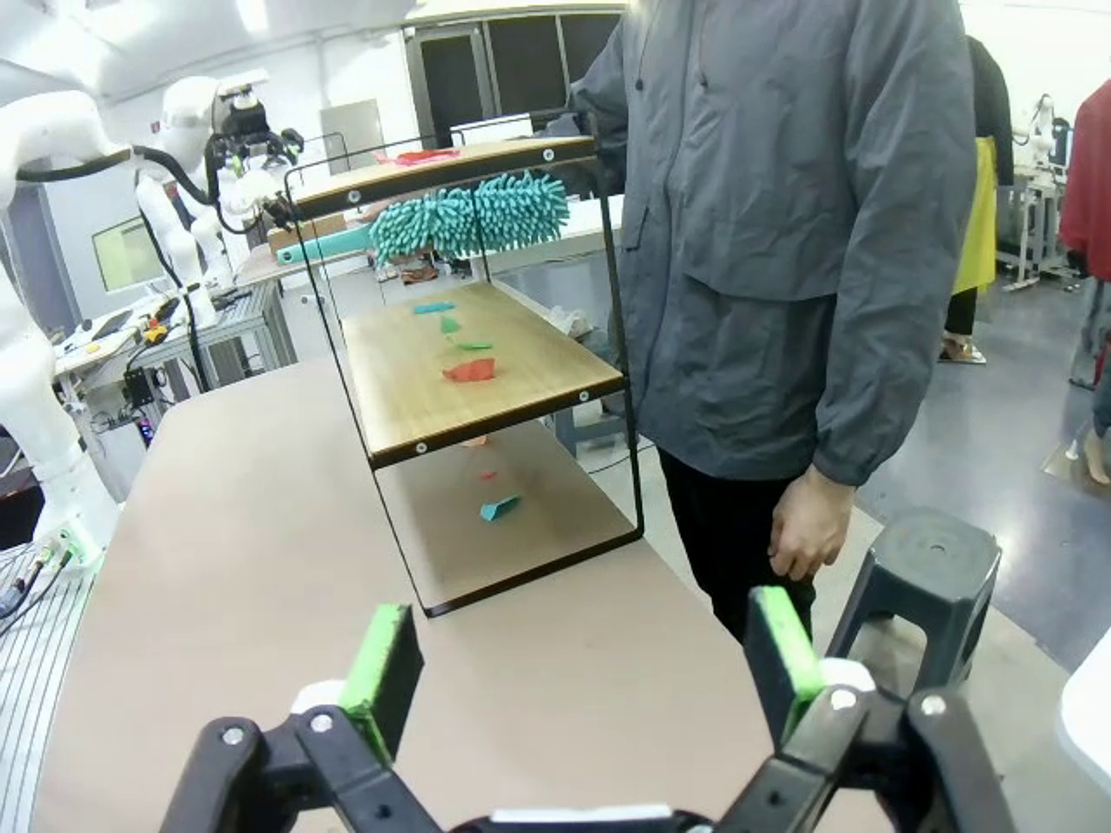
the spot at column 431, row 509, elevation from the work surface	0 millimeters.
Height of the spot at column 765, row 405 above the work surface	58 millimeters.
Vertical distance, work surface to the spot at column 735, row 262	206 millimeters.
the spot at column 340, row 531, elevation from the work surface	0 millimeters.
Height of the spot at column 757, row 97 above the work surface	362 millimeters.
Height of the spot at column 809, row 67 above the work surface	389 millimeters.
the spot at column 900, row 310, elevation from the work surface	191 millimeters.
